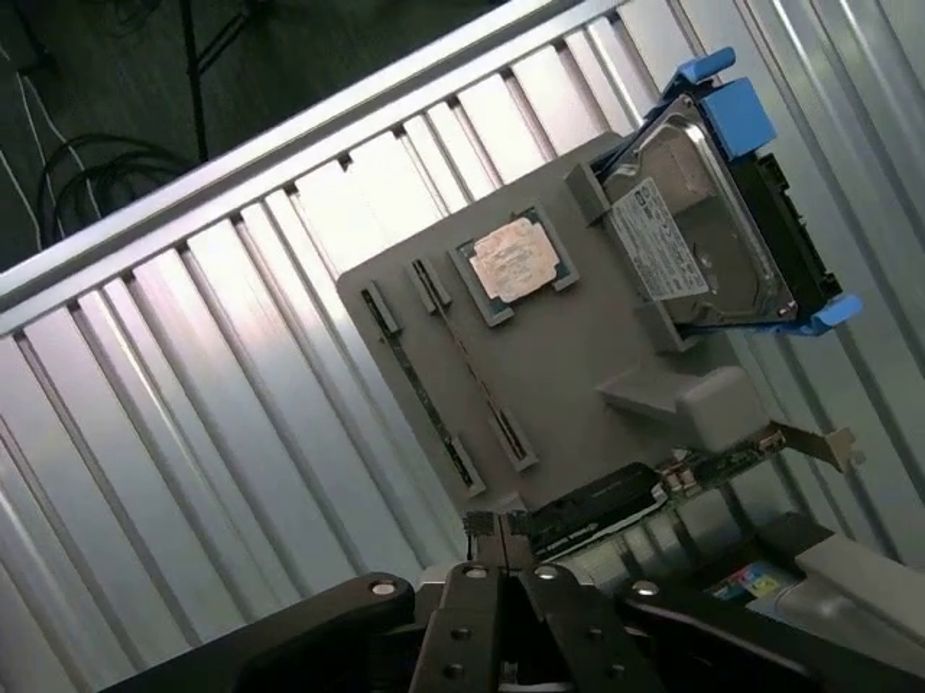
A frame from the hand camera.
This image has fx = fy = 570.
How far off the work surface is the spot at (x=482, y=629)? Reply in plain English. Its height is 11 in.
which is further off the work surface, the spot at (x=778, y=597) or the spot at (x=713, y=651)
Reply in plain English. It's the spot at (x=713, y=651).
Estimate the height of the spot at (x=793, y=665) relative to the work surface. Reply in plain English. Its height is 12 in.
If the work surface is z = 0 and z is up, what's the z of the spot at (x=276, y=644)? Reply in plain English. It's 11 in up.
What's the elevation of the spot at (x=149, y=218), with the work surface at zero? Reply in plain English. It's 0 in up.
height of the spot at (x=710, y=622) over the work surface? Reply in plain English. It's 11 in up.
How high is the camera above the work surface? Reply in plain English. The camera is at 15 in.
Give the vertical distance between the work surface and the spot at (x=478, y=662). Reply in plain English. It's 12 in up.
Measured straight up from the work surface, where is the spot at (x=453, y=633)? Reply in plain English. Its height is 11 in.
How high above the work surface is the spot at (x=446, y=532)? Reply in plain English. Its height is 0 in.
